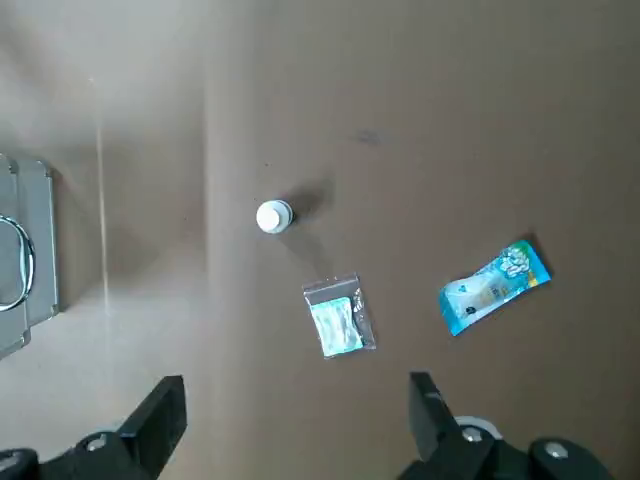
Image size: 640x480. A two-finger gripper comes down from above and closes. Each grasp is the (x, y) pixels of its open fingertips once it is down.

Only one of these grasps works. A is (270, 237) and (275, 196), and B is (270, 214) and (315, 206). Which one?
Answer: A

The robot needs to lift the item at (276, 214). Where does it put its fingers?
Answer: [[264, 195], [282, 237]]

